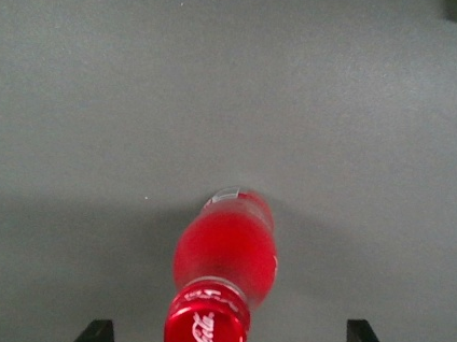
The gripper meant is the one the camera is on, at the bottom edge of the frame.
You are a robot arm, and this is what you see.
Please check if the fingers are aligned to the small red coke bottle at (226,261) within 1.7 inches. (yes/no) yes
